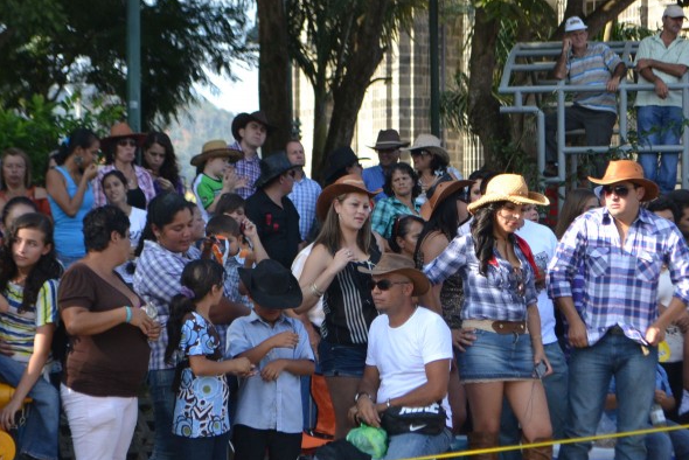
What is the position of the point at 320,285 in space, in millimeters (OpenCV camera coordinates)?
(-132, 306, 8526)

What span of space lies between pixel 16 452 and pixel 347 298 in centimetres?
203

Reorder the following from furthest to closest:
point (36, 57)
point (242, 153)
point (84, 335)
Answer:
point (36, 57) → point (242, 153) → point (84, 335)

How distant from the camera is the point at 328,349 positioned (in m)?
8.87

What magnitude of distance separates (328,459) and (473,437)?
1.01 metres

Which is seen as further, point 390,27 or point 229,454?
point 390,27

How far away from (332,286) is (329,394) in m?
0.64

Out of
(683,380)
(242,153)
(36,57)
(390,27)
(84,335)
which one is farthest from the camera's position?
(36,57)

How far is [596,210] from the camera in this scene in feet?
28.8

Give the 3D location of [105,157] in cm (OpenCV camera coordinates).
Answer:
(-186, -57, 1214)

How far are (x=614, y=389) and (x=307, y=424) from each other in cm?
186

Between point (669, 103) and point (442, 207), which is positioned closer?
point (442, 207)

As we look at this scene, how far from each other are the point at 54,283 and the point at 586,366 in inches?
118

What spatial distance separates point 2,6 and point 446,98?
6.27 meters

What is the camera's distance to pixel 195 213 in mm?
8434

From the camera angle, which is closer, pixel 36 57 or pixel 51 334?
pixel 51 334

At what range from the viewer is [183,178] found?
1374 cm

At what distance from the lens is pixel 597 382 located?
867cm

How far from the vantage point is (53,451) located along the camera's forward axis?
26.0 ft

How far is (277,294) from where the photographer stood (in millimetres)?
8042

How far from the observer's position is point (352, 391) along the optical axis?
345 inches

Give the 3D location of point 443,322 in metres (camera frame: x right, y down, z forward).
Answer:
(0.53, 0.49, 8.21)

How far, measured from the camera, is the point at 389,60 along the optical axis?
1247 inches
